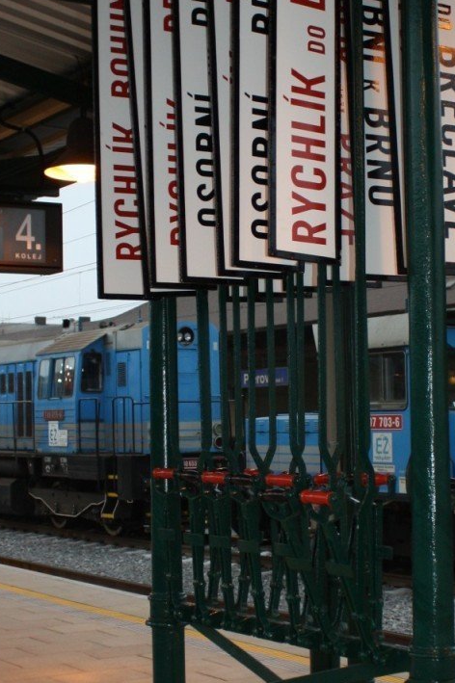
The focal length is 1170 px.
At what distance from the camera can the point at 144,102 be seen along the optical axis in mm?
3716

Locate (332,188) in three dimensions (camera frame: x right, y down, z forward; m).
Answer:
(0.27, -0.39, 2.97)

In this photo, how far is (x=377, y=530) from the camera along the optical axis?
3.15 meters

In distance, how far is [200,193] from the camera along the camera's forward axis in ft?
11.4

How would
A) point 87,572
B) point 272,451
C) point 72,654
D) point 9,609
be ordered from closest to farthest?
point 272,451, point 72,654, point 9,609, point 87,572

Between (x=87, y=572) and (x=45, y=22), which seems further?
(x=87, y=572)

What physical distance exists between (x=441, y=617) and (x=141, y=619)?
24.0 feet

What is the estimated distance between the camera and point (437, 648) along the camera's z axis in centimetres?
269

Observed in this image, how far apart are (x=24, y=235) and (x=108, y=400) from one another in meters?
10.9

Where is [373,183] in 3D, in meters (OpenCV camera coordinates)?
(0.39, -0.42, 3.14)

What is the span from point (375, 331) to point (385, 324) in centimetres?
14

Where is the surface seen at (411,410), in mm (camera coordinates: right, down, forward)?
(426, 161, 2694)

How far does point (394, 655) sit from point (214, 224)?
4.36 feet

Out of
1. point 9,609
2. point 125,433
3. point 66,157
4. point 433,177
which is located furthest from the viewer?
point 125,433

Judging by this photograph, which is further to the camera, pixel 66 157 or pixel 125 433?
pixel 125 433

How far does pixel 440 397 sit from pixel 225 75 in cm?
124

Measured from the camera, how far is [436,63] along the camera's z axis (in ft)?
9.12

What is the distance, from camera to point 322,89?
9.84 feet

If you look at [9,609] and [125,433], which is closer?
[9,609]

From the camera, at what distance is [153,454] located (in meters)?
3.98

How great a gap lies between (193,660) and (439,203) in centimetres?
575

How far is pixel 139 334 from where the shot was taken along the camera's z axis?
1845 centimetres

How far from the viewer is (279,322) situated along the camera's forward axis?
1526 cm
